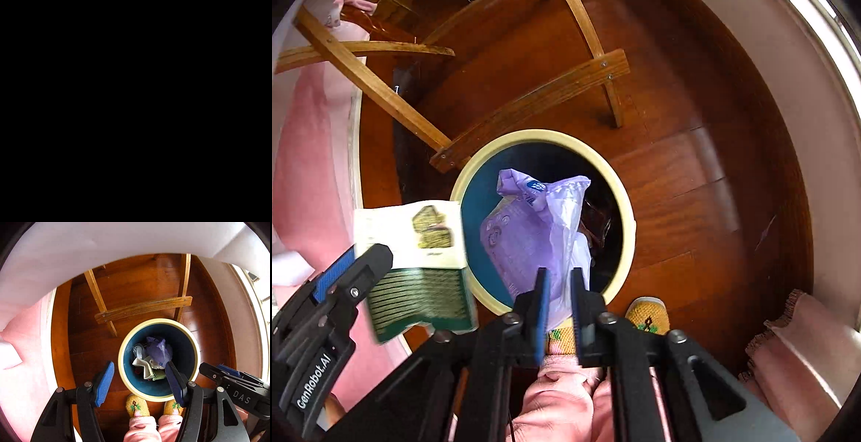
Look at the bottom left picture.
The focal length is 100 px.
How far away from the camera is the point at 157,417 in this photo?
1.595ft

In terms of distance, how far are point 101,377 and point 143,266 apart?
0.79 meters

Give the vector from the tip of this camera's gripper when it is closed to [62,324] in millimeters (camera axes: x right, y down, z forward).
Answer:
(-333, -93, 232)

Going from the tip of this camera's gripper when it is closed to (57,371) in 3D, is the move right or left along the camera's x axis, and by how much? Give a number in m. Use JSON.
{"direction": "left", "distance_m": 0.292}

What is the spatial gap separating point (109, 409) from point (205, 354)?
678mm

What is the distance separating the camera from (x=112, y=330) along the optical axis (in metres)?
0.53

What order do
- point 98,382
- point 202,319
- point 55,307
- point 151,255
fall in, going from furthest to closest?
point 151,255, point 202,319, point 55,307, point 98,382

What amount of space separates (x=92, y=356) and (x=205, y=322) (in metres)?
0.72

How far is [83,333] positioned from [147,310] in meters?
0.41

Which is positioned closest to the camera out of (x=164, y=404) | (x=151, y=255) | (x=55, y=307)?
(x=55, y=307)

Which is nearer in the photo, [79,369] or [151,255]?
[79,369]

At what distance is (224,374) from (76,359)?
0.67 meters

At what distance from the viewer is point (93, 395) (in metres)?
0.06

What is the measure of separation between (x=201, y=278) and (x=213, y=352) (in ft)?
1.91

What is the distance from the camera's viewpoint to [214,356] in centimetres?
54.1

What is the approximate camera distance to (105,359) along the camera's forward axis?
1.796ft

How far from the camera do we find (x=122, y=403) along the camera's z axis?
1.687 feet

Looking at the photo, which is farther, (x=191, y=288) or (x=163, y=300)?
(x=191, y=288)

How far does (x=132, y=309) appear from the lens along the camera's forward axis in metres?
0.38

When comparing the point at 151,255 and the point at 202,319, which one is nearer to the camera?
the point at 202,319

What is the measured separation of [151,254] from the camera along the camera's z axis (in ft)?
2.16

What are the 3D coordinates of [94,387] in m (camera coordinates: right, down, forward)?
(-0.035, 0.039, 0.071)

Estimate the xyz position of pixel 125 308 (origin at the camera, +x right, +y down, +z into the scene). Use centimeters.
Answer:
(-4.9, -10.7, 37.0)

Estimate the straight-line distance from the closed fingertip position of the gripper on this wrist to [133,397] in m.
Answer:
0.47

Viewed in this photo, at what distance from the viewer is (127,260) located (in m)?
0.64

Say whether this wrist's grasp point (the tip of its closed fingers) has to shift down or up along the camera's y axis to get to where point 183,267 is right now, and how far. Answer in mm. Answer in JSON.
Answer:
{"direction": "up", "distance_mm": 305}

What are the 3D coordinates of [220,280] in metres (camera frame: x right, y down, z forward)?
(0.531, -0.371, 0.446)
